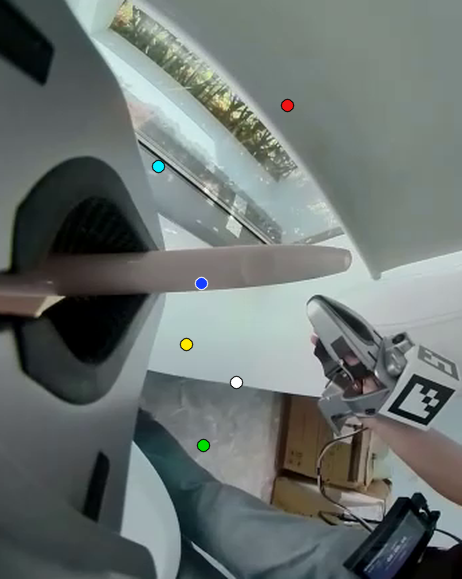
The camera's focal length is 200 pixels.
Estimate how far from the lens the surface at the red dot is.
Around 4.4 inches.

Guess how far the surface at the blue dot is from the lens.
About 3.9 inches from the camera.

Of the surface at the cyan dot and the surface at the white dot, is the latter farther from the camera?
yes

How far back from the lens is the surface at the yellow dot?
Roughly 15.8 inches from the viewpoint.

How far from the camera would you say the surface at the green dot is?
Maybe 34.2 inches.

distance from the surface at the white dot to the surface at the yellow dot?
Just about 6.5 inches.

